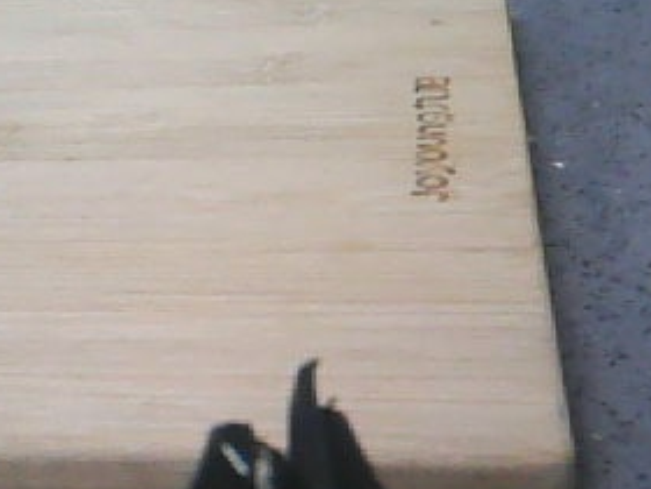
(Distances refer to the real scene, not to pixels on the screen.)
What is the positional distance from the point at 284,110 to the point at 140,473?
0.137m

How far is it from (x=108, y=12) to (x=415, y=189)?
165 mm

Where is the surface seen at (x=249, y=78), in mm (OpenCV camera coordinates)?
(-22, -49, 337)

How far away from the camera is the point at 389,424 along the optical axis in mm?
208

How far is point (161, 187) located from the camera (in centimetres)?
28.4

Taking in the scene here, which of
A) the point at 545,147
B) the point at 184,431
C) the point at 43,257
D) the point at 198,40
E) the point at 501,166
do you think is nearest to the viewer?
the point at 184,431

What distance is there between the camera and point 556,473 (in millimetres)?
200

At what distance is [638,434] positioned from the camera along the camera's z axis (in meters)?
0.225

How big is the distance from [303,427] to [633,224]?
0.640 ft

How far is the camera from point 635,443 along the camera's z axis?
22.3cm

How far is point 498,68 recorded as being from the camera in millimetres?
333

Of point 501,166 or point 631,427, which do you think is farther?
point 501,166

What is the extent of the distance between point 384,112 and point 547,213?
0.051 metres

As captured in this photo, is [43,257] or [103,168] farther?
[103,168]

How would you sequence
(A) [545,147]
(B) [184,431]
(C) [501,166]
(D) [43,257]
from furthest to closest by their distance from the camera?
(A) [545,147]
(C) [501,166]
(D) [43,257]
(B) [184,431]

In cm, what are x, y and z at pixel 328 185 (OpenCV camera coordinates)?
(0.1, -1.5, 28.1)

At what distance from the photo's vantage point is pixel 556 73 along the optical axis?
1.207 ft

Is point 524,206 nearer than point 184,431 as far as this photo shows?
No

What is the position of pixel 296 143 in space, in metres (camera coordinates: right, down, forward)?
(-0.008, -0.027, 0.301)

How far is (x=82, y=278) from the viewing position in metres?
0.252

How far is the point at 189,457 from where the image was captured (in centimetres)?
20.4

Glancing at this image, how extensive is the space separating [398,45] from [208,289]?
0.447 feet

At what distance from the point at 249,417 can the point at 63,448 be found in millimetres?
34
